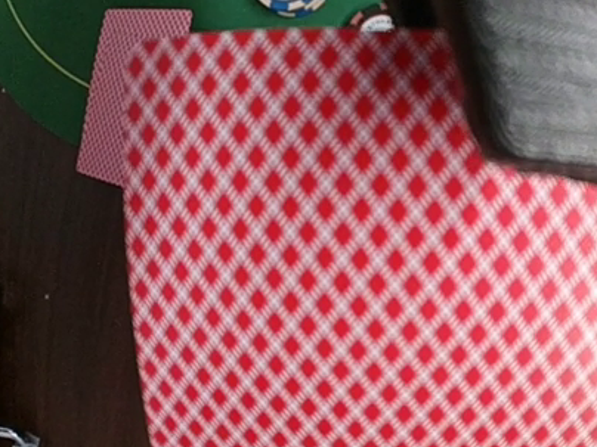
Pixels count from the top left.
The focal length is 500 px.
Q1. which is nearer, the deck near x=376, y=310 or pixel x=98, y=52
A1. Of the deck near x=376, y=310 and pixel x=98, y=52, the one in front from the camera's view is the deck near x=376, y=310.

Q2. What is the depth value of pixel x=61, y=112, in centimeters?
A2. Measured from the camera, pixel x=61, y=112 is 29.1cm away.

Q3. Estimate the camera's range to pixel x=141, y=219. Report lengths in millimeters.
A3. The estimated depth of pixel x=141, y=219 from the camera is 58mm.

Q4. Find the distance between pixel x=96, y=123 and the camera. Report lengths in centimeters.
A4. The camera sees pixel x=96, y=123 at a depth of 28.4cm.

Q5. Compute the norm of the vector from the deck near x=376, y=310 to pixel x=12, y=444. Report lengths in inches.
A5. The real-world distance between the deck near x=376, y=310 and pixel x=12, y=444 is approximately 15.1in.

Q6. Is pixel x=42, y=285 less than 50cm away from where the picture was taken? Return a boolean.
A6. True

